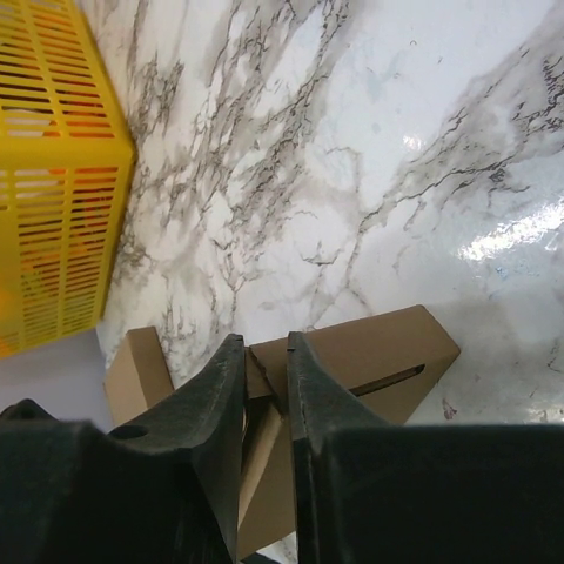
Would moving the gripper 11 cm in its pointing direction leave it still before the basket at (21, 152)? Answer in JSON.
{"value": true}
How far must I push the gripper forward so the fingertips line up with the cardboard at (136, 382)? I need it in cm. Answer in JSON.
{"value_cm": 15.1}
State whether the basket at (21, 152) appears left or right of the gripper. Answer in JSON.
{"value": "left"}
